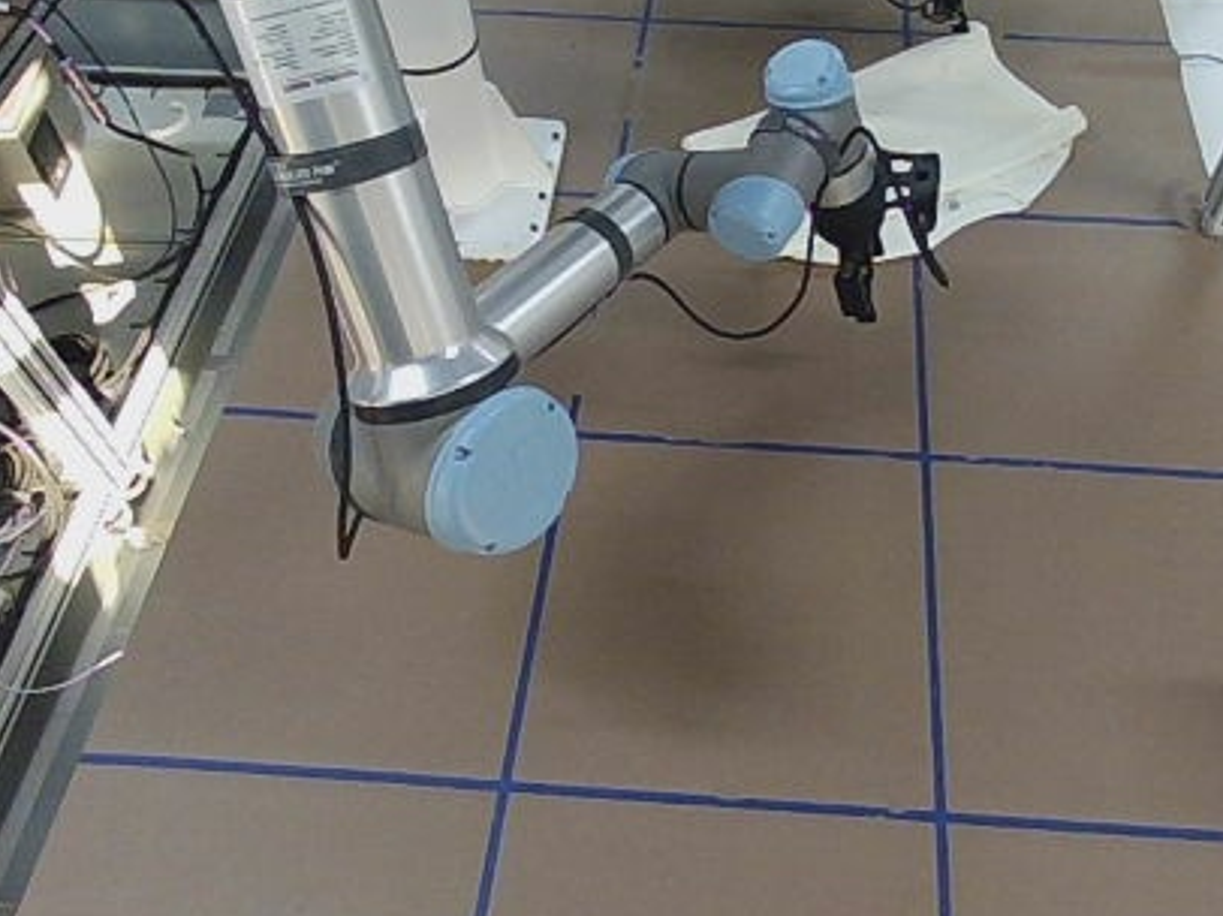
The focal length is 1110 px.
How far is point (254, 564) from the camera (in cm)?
115.3
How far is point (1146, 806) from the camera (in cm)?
101.1
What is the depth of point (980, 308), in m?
1.37
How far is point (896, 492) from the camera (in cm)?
121.2
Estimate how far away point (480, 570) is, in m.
1.15
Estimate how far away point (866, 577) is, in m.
1.15
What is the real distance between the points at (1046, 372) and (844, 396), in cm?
24.3
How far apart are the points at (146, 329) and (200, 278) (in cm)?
17.9
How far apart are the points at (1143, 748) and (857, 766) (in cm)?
27.0
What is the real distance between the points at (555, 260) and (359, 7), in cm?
34.1
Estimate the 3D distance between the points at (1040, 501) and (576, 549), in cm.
50.0
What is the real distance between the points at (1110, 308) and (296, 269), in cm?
101.2
